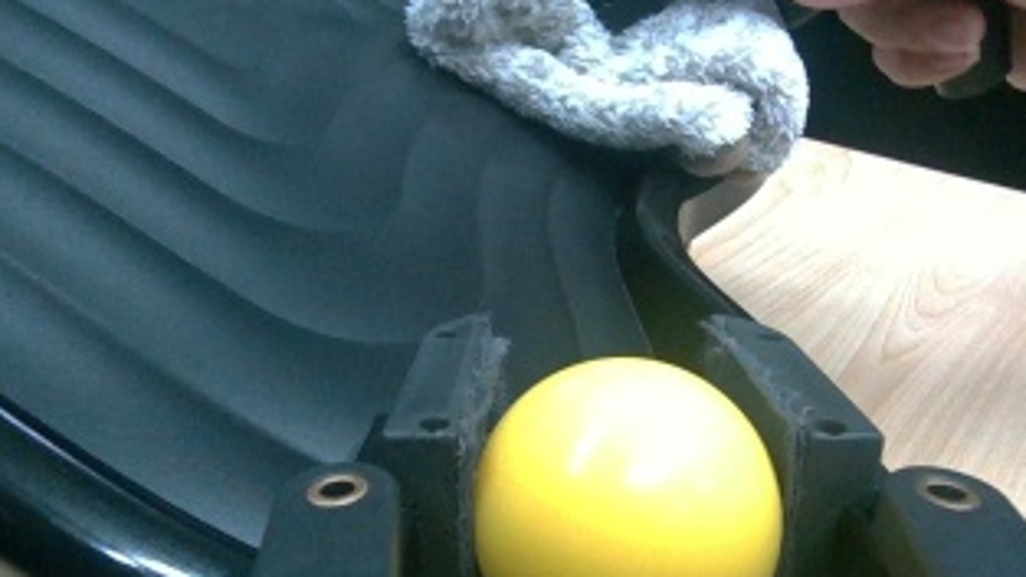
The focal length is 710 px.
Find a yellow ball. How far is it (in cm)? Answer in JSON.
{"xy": [627, 493], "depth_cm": 7.4}
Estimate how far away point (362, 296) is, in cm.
16.3
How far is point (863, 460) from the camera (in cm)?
7.7
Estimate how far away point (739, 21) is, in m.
0.202
